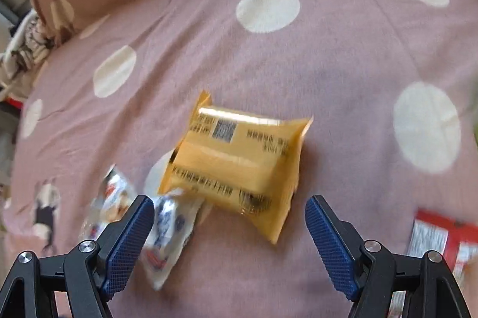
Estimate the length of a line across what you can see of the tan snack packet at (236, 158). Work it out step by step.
True size ≈ 7.8 cm
Opposite edges: (183, 137), (297, 182)
Size in pixels = √((297 - 183)² + (182 - 137)²) = 123 px
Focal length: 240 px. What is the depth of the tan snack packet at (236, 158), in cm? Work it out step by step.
Depth = focal length · true size / size in pixels = 240 · 7.8 / 123 = 15.2 cm
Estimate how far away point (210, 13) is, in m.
0.238
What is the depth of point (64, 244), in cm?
18.5
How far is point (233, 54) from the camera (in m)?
0.206
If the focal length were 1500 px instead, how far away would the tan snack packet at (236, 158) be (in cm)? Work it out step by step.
Depth = focal length · true size / size in pixels = 1500 · 7.8 / 123 = 95.1 cm
